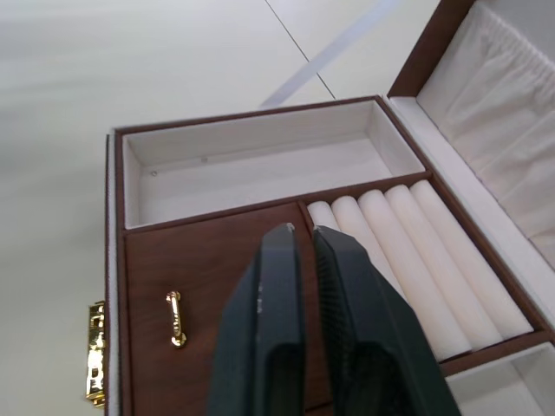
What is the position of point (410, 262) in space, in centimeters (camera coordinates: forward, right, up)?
(14.3, 5.7, -2.3)

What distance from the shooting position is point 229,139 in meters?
0.200

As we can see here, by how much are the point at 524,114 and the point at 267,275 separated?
15.8 centimetres

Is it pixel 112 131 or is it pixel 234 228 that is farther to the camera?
pixel 112 131

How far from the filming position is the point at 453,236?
0.498 feet

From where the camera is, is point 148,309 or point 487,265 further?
point 487,265

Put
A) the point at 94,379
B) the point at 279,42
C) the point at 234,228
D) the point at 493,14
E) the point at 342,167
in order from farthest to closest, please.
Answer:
the point at 279,42 → the point at 342,167 → the point at 493,14 → the point at 234,228 → the point at 94,379

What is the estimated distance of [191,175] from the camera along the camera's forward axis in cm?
20.1

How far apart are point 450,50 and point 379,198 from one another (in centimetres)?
10.2

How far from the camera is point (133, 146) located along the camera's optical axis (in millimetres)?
183

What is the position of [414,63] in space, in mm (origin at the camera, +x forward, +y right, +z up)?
(201, 83, 86)

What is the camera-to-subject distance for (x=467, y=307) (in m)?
0.135

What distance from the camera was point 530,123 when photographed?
0.506 ft

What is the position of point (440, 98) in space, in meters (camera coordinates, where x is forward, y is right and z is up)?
(0.197, 0.097, 0.064)

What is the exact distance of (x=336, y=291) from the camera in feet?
0.225

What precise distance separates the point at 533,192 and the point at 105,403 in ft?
0.632

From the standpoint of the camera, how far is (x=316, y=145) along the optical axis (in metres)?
0.217

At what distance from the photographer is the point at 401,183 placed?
0.168m

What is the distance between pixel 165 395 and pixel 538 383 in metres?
0.151

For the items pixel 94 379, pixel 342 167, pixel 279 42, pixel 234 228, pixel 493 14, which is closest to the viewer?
pixel 94 379

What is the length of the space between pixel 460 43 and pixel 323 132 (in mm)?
88

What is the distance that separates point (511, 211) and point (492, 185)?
16 mm
